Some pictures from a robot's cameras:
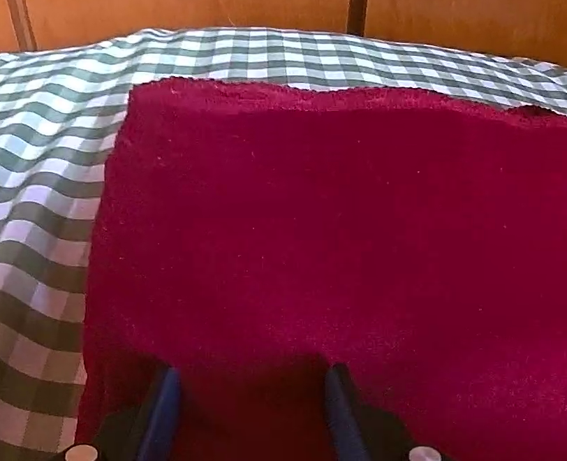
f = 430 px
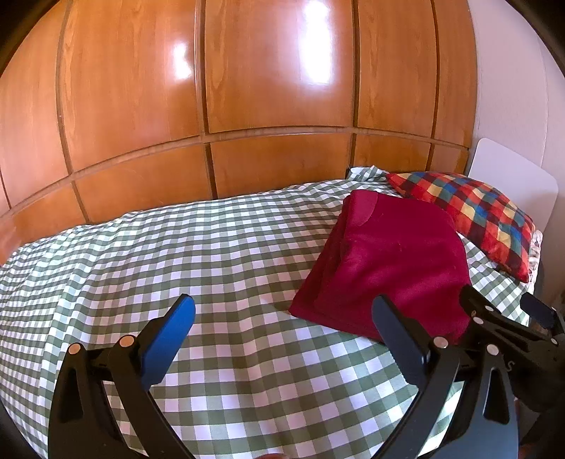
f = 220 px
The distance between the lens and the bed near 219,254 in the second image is 33 centimeters.
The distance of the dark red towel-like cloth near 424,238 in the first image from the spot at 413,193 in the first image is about 2 centimeters.
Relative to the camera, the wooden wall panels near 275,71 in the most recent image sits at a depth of 41 centimeters.
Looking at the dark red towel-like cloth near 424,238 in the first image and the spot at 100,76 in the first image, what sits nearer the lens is the dark red towel-like cloth near 424,238 in the first image.
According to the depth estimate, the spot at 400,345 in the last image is 8 centimeters from the camera.
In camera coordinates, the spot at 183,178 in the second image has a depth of 51 centimeters.
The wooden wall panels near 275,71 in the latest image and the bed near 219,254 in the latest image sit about 44 centimeters from each other.
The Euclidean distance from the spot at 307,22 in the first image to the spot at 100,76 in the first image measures 27 centimeters.
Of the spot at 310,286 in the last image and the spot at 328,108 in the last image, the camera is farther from the spot at 328,108 in the last image.
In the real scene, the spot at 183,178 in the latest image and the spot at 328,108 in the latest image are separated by 42 centimeters, point to point.
